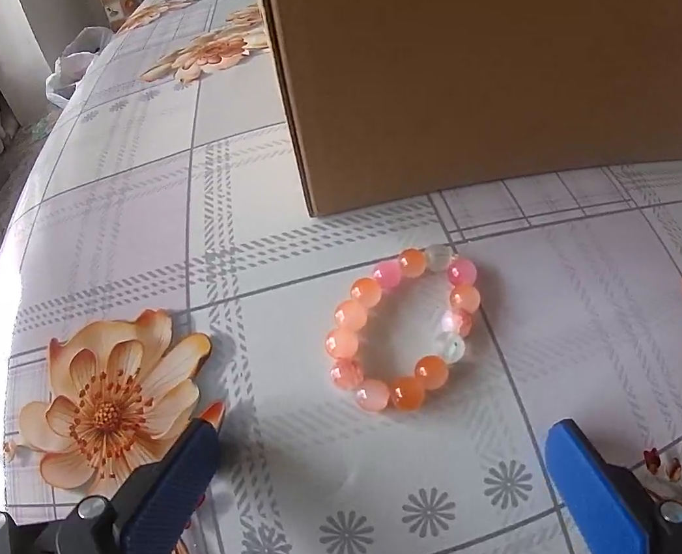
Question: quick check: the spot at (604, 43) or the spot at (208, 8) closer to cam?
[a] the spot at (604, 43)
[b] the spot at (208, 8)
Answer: [a]

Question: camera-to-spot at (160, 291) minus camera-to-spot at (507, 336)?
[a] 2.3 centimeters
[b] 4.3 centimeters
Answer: [a]

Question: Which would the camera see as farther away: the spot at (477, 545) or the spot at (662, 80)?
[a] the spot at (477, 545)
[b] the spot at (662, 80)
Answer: [b]

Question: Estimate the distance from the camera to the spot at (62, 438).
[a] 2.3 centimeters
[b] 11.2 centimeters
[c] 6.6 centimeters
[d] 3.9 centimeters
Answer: [b]

